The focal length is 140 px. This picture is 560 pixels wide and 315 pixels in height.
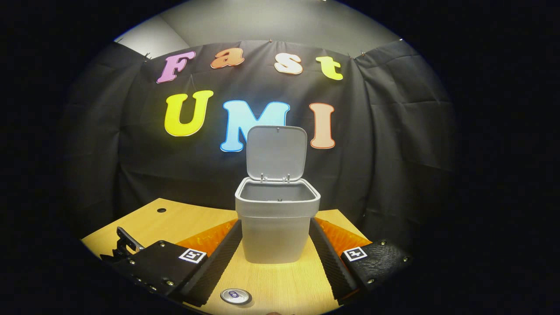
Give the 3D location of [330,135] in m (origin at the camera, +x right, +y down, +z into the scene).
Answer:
(0.299, -0.164, 0.750)

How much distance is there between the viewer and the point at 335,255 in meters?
0.070

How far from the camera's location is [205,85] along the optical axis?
1.957 feet

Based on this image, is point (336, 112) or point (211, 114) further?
point (336, 112)

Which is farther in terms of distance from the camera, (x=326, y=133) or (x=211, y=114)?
(x=326, y=133)

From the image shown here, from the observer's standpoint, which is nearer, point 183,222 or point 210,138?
point 183,222

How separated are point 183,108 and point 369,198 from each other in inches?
51.42

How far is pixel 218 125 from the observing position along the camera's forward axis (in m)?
0.638

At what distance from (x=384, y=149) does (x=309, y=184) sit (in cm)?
63.4

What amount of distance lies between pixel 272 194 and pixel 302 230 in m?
0.198

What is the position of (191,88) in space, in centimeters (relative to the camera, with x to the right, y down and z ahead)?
(-50.1, -47.3, 57.9)

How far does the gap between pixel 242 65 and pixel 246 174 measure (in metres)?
0.728

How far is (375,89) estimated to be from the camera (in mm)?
655

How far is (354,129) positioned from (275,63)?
0.676 meters

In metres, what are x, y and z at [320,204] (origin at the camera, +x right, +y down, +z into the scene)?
(0.256, 0.297, 0.784)

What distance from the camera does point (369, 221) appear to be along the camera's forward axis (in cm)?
71.4

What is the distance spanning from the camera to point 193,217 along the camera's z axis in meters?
0.515

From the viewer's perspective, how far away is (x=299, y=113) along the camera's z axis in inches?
27.71

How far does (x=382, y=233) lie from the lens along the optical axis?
0.606 metres

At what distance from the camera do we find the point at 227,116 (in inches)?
25.27

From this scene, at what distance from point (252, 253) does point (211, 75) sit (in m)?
0.961
